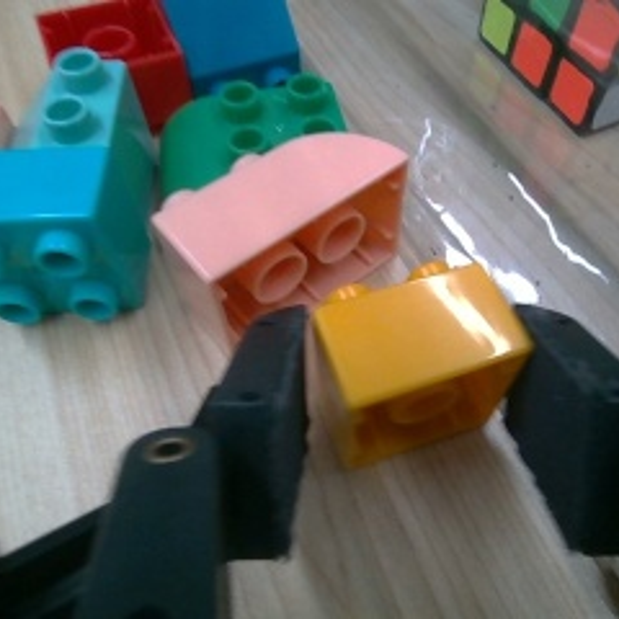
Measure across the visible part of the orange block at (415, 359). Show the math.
True span ≈ 2.8 cm
Edge pixels: (336, 383), (521, 327)
Span in the image = √((521 − 336)² + (383 − 327)²) = 193 px
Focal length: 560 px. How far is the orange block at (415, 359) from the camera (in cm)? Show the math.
Depth = focal length × true span / span in the image = 560 × 2.8 / 193 = 8.1 cm
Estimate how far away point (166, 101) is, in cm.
14.9
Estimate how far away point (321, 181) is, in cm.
10.7
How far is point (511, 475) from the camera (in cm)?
11.1
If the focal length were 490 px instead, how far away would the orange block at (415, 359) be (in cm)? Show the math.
Depth = focal length × true span / span in the image = 490 × 2.8 / 193 = 7.1 cm
